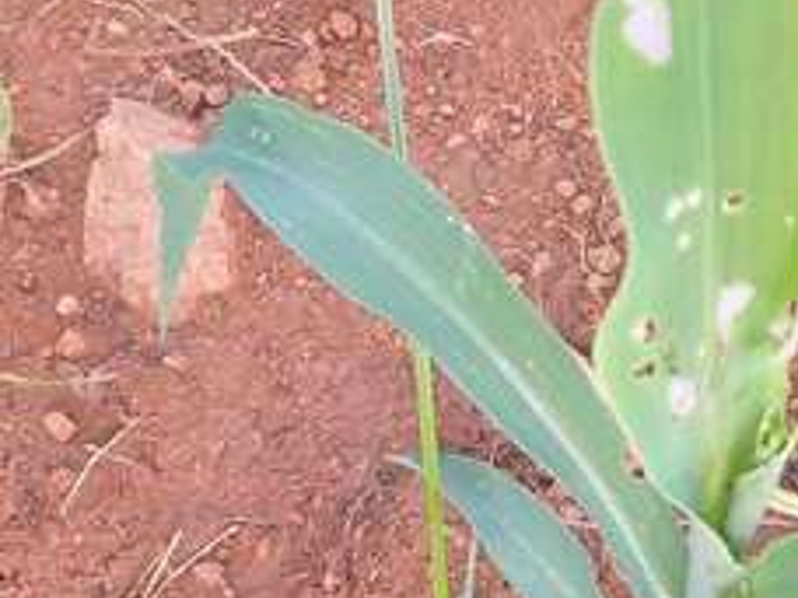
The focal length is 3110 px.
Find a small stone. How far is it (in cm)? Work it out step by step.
Pixel: (141, 218)
Opposite edges: (117, 103), (176, 316)
Size in pixels = sqrt((176 - 117)^2 + (316 - 103)^2) = 221 px
Actual size: about 5.5 cm
Depth = focal length * actual size / size in pixels = 3110 * 5.5 / 221 = 77.4 cm
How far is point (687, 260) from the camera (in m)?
0.54
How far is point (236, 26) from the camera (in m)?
0.80
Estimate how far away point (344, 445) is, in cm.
75.3
